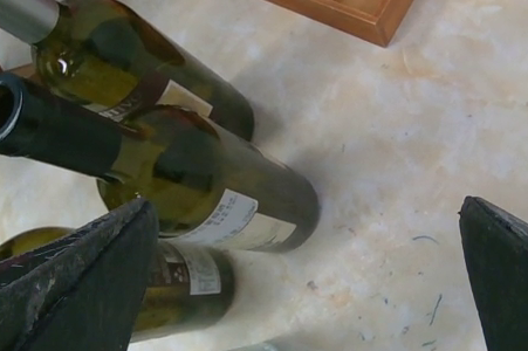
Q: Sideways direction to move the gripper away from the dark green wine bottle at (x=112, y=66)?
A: right
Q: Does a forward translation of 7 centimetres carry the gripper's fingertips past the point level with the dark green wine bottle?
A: no
